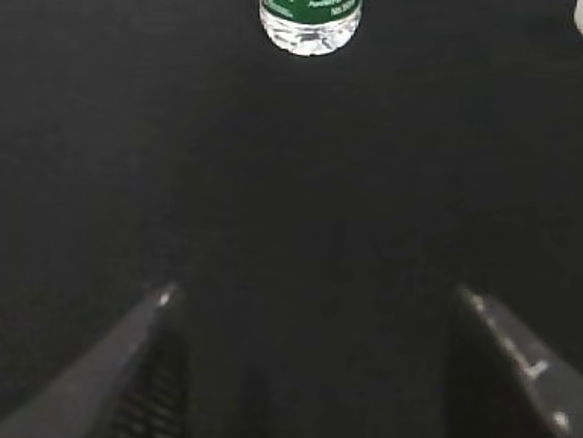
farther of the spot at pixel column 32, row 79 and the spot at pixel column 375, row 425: spot at pixel column 32, row 79
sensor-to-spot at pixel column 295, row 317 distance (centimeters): 31.5
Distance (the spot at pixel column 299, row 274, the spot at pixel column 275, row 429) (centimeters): 6.7
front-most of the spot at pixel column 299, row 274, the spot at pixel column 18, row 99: spot at pixel column 299, row 274
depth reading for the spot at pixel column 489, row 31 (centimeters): 42.9
